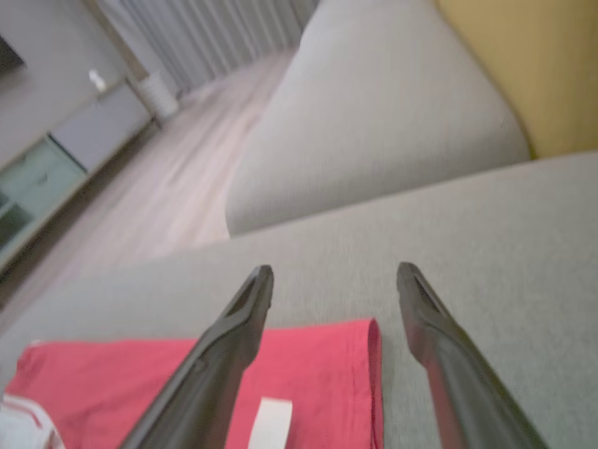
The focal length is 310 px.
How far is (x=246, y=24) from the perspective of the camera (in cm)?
323.6

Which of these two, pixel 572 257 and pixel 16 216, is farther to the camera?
pixel 16 216

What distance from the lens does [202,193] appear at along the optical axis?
5.177 ft

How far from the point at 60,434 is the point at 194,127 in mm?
2501

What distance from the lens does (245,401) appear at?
0.23m

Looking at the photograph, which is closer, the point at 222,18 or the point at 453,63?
the point at 453,63

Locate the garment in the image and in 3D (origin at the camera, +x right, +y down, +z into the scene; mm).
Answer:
[317, 362], at (14, 107, 229)

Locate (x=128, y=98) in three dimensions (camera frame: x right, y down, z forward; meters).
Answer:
(-1.384, -1.017, 2.700)

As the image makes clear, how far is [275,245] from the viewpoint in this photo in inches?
15.75

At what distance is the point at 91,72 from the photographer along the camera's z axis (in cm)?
272.6

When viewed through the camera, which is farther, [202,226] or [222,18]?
[222,18]

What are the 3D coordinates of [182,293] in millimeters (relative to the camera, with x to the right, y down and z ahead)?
(-148, 89, 403)

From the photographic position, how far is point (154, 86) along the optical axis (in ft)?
9.87

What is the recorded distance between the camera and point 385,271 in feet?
0.93

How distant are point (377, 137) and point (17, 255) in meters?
2.30

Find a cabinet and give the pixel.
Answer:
(12, 186)

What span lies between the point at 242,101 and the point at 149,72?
139.5 cm

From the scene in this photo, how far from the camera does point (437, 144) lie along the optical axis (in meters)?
0.46

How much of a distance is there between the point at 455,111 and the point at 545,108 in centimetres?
12.6
